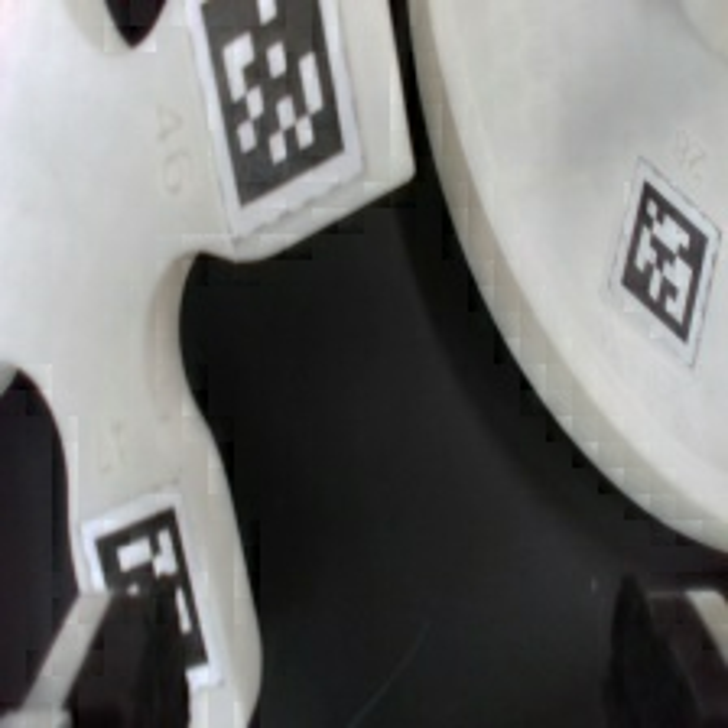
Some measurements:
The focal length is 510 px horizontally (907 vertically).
So how much further back is the spot at pixel (294, 255) than the spot at pixel (47, 173), then? Use inches. 1.7 inches
So how much further back is the spot at pixel (329, 401) than the spot at pixel (160, 563), then? Use inches. 1.2 inches
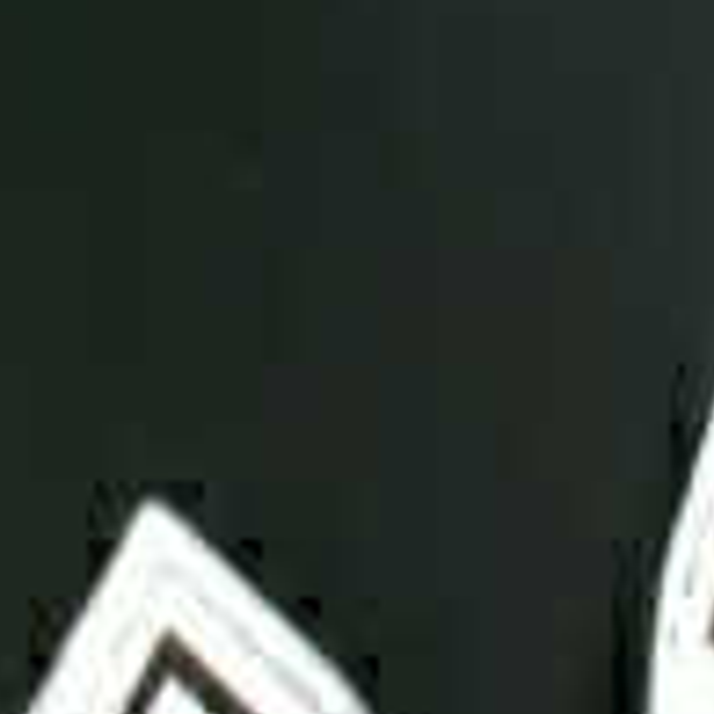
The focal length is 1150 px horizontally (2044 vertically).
So how much further back is the spot at pixel (673, 127) than the spot at pixel (40, 659), then? Use inches. 0.9 inches
